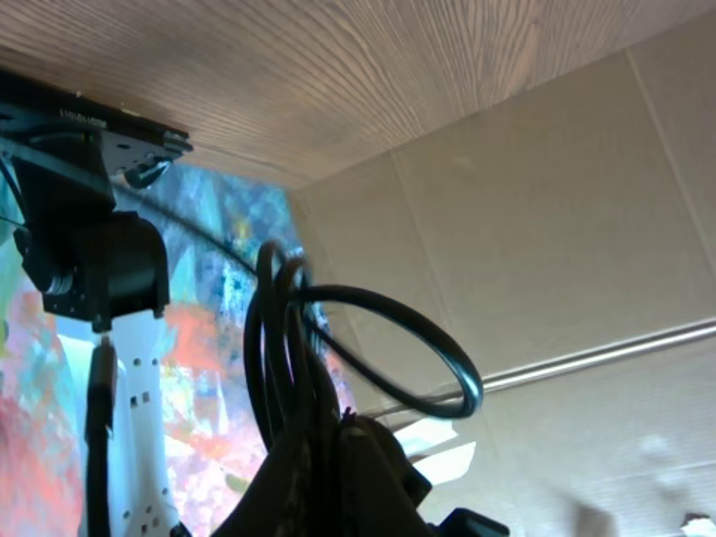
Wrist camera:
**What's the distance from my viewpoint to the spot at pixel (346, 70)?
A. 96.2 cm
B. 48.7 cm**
B

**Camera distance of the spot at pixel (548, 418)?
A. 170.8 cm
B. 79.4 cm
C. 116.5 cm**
B

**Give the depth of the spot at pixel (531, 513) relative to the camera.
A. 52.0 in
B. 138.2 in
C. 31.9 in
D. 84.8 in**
C

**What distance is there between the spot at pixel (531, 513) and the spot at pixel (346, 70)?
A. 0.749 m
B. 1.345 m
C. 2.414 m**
A

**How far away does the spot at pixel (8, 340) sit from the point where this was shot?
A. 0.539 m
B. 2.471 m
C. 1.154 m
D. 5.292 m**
C

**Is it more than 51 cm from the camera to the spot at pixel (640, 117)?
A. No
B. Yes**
B

